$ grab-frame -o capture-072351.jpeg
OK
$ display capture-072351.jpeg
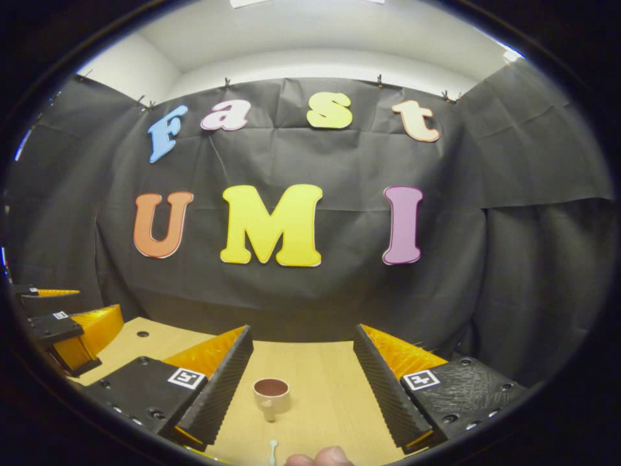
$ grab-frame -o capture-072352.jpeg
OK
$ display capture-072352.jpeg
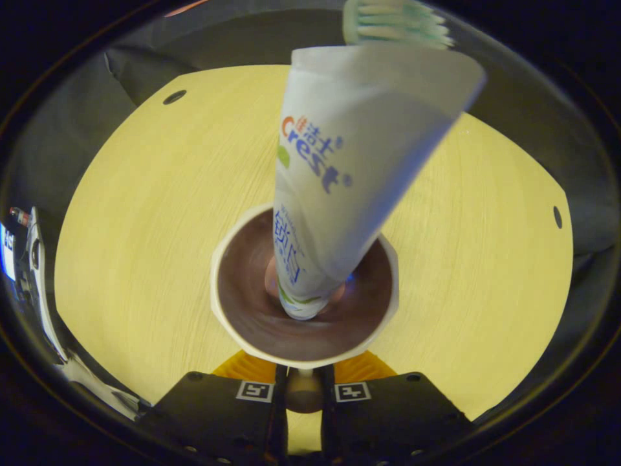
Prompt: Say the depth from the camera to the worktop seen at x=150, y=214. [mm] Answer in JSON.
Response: {"answer_mm": 182}

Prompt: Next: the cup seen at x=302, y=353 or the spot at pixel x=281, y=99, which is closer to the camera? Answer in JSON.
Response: {"answer": "cup seen at x=302, y=353"}

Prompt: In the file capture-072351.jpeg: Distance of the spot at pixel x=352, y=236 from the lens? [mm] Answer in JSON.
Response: {"answer_mm": 683}

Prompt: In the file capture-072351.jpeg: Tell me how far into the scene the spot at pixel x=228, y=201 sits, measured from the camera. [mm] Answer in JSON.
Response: {"answer_mm": 705}

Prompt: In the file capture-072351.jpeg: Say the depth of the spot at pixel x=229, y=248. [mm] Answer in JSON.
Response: {"answer_mm": 680}

